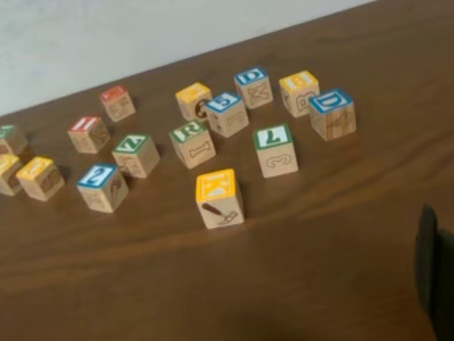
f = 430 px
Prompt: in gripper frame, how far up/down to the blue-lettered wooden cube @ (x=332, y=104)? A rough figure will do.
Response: Down 3 inches.

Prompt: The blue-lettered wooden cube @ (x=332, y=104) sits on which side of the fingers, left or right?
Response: Right.

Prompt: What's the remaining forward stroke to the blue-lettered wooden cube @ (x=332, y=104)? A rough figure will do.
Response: Around 11 inches.

